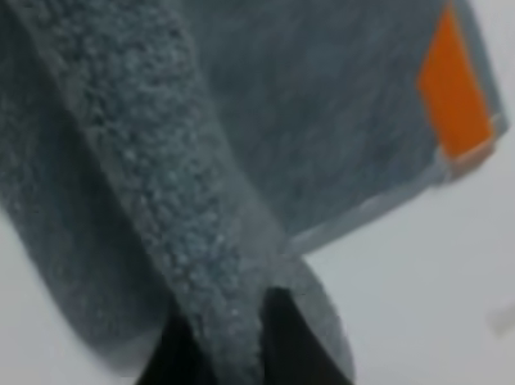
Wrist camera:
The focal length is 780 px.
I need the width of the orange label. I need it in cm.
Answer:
1.9
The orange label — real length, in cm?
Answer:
4.2
